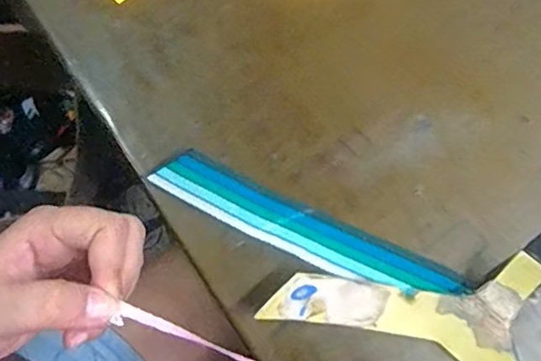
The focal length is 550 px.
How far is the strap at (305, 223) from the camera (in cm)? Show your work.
Edges: (167, 161), (455, 295)
Real size ≈ 19.5 cm
Apparent size = sqrt((455 - 167)^2 + (295 - 161)^2) = 318 px
Distance from the camera = focal length * real size / apparent size = 550 * 19.5 / 318 = 33.7 cm
